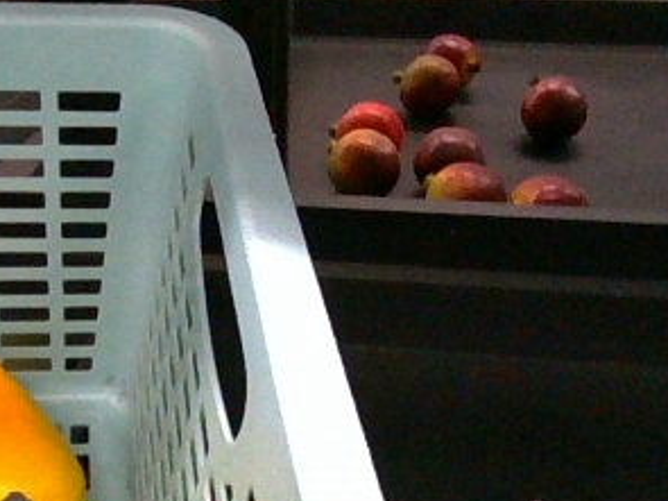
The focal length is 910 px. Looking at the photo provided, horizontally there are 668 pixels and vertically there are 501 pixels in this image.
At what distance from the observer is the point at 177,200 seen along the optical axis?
1.136ft

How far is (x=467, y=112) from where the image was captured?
3.982 ft

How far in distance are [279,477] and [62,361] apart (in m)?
0.256

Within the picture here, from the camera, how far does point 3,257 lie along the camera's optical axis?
393mm

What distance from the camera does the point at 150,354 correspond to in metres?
0.378

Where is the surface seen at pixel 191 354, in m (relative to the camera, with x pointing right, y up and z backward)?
(-0.048, -0.035, -0.297)

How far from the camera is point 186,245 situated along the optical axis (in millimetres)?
323

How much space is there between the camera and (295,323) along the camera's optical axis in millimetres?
225

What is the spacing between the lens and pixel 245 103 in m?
0.308

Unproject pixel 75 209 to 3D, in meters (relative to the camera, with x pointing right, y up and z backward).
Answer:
(-0.112, 0.018, -0.384)

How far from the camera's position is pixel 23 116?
0.354 m

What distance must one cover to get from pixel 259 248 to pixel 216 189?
0.162ft

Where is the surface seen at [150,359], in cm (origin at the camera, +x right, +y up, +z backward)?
(-7.8, -4.6, -37.6)

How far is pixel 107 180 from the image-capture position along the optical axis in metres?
0.375
